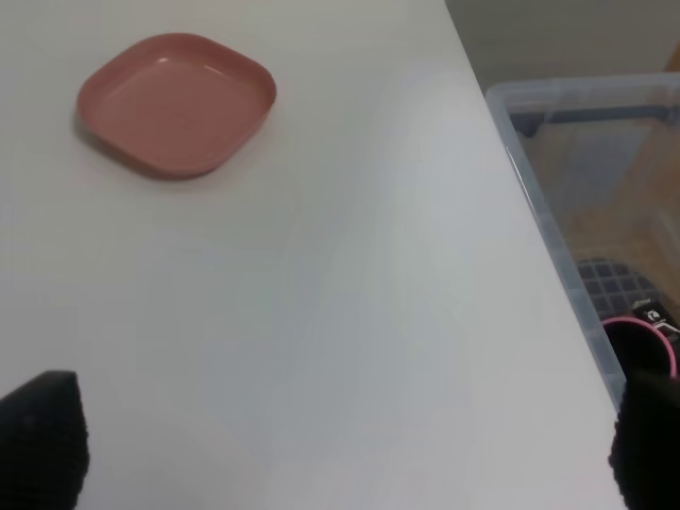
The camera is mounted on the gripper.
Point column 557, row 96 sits 60.8 cm from the camera.
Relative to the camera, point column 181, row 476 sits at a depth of 36.2 cm.
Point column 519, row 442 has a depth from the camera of 39.1 cm.
